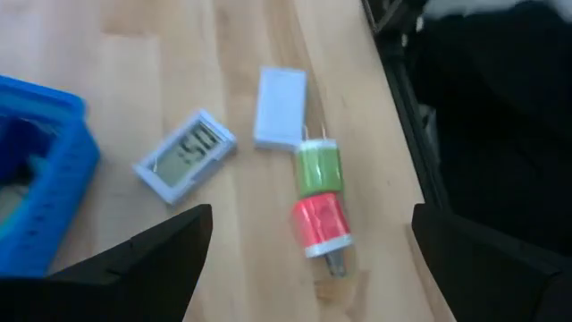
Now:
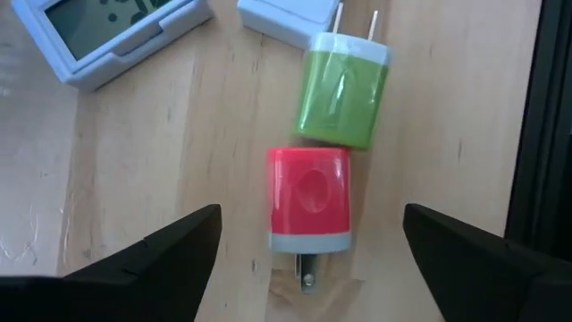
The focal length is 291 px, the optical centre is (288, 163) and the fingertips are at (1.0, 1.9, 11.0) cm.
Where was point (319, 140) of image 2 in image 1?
[319, 192]
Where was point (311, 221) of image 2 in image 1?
[331, 231]
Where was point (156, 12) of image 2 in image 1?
[213, 153]
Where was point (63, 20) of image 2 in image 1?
[161, 169]
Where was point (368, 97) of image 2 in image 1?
[334, 165]
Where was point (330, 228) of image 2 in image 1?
[341, 232]
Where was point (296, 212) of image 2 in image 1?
[321, 229]
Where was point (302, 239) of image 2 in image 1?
[329, 242]
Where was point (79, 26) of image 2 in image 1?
[170, 170]
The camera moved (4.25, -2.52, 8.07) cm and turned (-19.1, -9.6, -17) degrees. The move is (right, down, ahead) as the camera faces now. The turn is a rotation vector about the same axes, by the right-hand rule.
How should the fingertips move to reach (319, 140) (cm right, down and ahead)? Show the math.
Match in image 1: (319, 192)
Lens distortion: small
Without the rotation = (319, 192) rotated by (19.1, 9.6, 17) degrees = (375, 110)
Shift in x = 375 - 319 = 56 px
Pixels from centre = 375 - 288 = 87 px
Depth = (focal length * move right - pixels from centre * move ahead) / shift = (291 * 4.25 - 87 * 8.07) / 56 = (1236.75 - 702.09) / 56 = 534.66 / 56 = 9.5 cm
Right of the camera = (x - centre x) * depth / focal length = (319 - 288) * 9.5 / 291 = 1.0 cm
Down from the camera = (y - centre y) * depth / focal length = (140 - 163) * 9.5 / 291 = -0.8 cm
From the fingertips = (right, down, depth) - fingertips = (1.0, -0.8, 9.5) - (1.0, 1.9, 11.0) = (0.0, -2.7, -1.5) cm
Would closing now pinch that exact spot? no
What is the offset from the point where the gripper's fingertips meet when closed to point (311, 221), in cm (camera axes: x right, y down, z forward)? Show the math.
Match in image 1: (331, 231)
Lens distortion: small
Without the rotation = (331, 231) rotated by (19.1, 9.6, 17) degrees = (372, 151)
Shift in y = 151 - 221 = -70 px
Pixels from centre = 151 - 163 = -12 px
Depth = (focal length * move down - pixels from centre * move ahead) / shift = (291 * (-2.52) - (-12) * 8.07) / (-70) = (-733.32 - (-96.84)) / (-70) = -636.48 / (-70) = 9.1 cm
Right of the camera = (x - centre x) * depth / focal length = (311 - 288) * 9.1 / 291 = 0.7 cm
Down from the camera = (y - centre y) * depth / focal length = (221 - 163) * 9.1 / 291 = 1.8 cm
From the fingertips = (right, down, depth) - fingertips = (0.7, 1.8, 9.1) - (1.0, 1.9, 11.0) = (-0.3, -0.1, -1.9) cm
Would closing now pinch that exact spot? yes
